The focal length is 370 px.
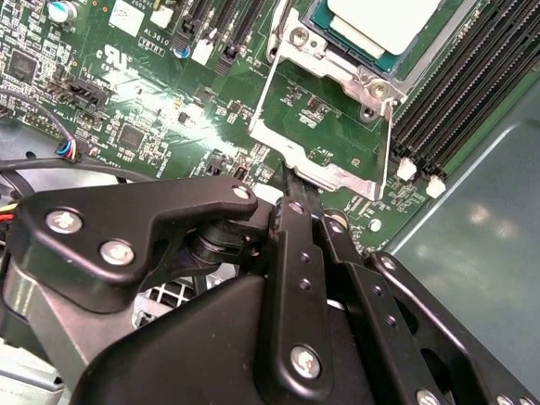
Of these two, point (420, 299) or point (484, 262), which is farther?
point (484, 262)

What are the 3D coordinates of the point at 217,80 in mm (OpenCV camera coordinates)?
(-26, -60, 180)

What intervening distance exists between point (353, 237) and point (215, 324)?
0.17 metres

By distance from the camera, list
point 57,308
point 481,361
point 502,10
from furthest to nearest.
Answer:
point 502,10 → point 481,361 → point 57,308

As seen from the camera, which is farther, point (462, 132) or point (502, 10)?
point (462, 132)

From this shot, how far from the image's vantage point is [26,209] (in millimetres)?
69

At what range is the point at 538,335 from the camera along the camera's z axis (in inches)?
7.21

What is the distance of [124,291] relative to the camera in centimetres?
6.8

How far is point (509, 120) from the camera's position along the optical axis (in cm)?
18.9

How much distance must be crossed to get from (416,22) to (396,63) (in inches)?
0.73

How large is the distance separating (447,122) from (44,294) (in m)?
0.19

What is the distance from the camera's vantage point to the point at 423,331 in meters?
0.10

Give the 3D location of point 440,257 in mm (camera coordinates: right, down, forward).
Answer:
(89, 29, 191)

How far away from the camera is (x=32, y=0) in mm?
161

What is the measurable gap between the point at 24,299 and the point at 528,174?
0.19 meters

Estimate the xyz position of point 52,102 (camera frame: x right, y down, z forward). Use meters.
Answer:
(-0.110, -0.051, 0.183)

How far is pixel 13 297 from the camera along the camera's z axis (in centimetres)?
7.1

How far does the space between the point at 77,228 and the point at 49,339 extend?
0.02m

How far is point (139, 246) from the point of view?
0.243 feet

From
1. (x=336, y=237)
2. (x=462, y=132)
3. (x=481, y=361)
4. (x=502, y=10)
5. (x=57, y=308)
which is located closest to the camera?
(x=57, y=308)

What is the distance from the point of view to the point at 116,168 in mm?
194

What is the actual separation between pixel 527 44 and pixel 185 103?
0.17 metres

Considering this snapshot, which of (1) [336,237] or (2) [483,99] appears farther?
(2) [483,99]
